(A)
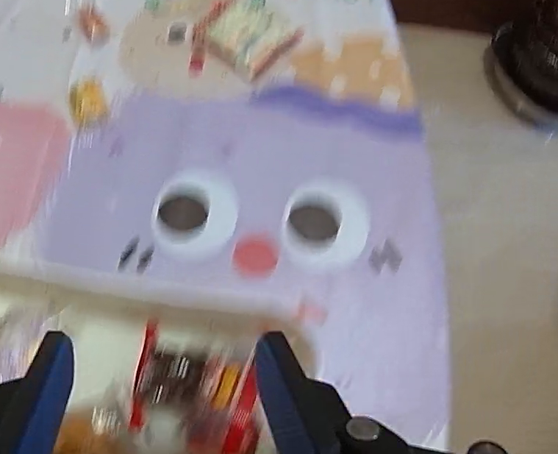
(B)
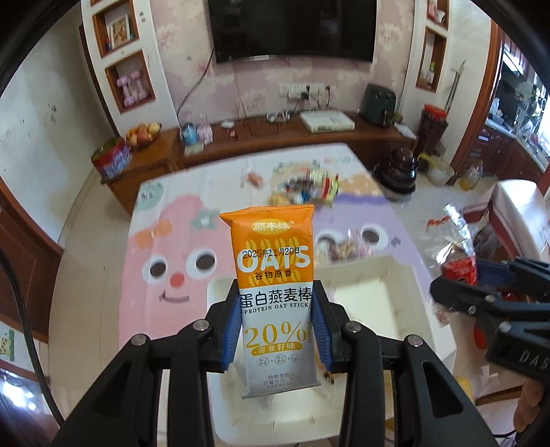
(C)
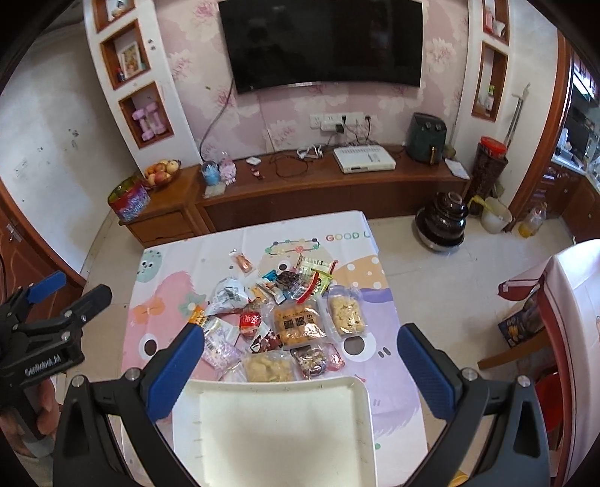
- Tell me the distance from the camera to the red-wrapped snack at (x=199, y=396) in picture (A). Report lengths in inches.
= 10.3
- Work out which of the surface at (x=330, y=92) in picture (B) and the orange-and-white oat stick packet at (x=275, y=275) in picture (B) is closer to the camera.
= orange-and-white oat stick packet at (x=275, y=275) in picture (B)
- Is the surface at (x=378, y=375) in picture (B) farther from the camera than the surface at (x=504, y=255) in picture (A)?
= No
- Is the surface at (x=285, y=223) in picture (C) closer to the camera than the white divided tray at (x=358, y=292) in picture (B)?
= No
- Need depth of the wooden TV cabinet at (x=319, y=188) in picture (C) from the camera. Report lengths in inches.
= 46.6
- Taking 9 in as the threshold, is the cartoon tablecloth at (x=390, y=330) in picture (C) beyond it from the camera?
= Yes
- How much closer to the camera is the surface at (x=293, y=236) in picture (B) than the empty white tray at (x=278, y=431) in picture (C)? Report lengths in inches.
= 8.3
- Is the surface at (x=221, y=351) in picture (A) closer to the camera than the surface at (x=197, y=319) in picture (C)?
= Yes
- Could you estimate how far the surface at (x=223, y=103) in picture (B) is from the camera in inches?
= 49.1
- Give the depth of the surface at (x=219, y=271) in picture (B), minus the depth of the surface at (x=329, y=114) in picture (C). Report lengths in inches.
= -31.8
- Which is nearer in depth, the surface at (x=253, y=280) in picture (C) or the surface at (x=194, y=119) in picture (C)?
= surface at (x=253, y=280) in picture (C)
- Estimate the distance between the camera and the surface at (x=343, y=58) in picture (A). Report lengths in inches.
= 15.6
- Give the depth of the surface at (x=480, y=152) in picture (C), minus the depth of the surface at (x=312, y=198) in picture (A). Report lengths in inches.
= 27.9
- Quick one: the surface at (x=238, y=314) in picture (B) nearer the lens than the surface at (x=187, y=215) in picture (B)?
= Yes
